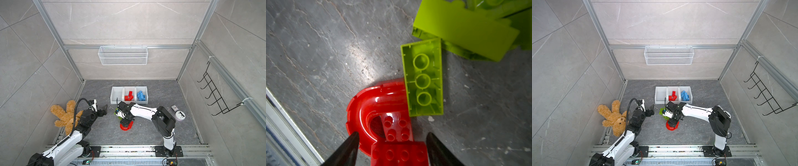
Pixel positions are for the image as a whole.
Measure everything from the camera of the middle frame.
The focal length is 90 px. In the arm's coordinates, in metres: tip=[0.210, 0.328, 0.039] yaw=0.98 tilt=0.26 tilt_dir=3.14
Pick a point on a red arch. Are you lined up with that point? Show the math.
Red arch: at (366, 103)
Where the gripper would land: (393, 130)
Offset right in the picture ≈ -0.032 m
Offset up in the picture ≈ 0.024 m
Picture right, in the arm's axes = (cos(yaw), sin(yaw)) = (cos(0.98), sin(0.98)) = (0.557, 0.830)
Picture up, in the arm's axes = (-sin(yaw), cos(yaw)) = (-0.830, 0.557)
Move = offset right × picture right + offset up × picture up = -0.032 × (0.557, 0.830) + 0.024 × (-0.830, 0.557) = (-0.038, -0.013) m
New position = tip + move = (0.210, 0.328) + (-0.038, -0.013) = (0.172, 0.315) m
Length of the move = √((-0.038)² + (-0.013)²) = 0.040 m
Lined up (within 0.02 m)? 0.040 ≥ 0.02, so no
